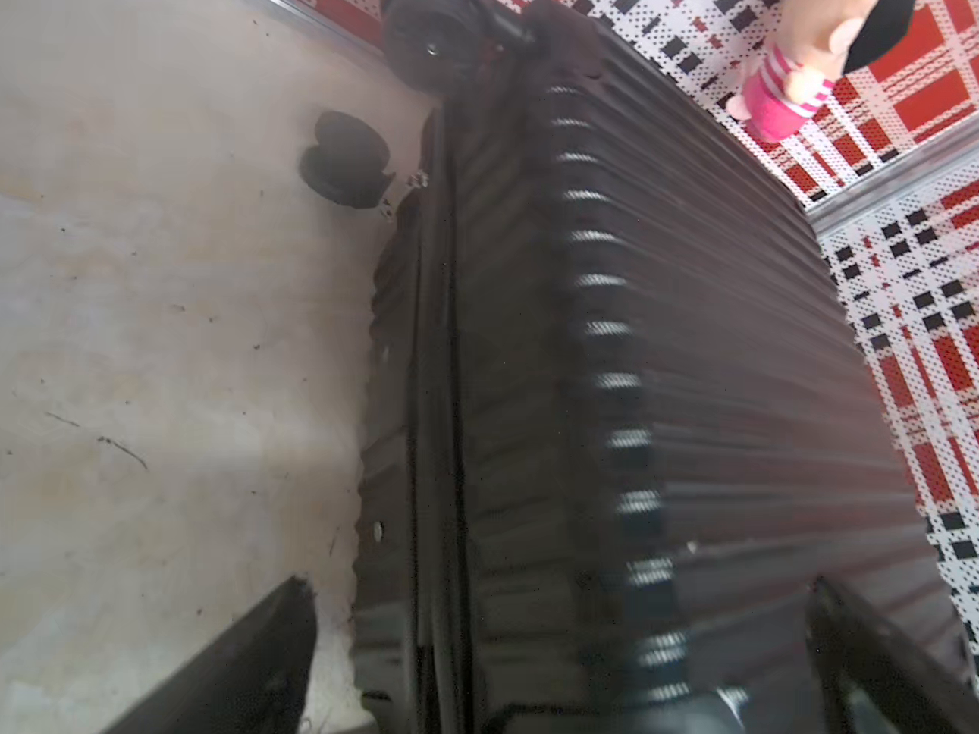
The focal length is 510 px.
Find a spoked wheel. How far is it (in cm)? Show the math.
Pixel: (431, 19)
Endpoints: (383, 38), (485, 38)
Size in pixels = 485 - 383 = 102 px
Real size ≈ 5.3 cm
Depth = focal length · real size / size in pixels = 510 · 5.3 / 102 = 26.5 cm
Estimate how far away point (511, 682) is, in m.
0.17
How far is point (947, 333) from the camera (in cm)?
65.9
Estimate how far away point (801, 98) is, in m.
0.47
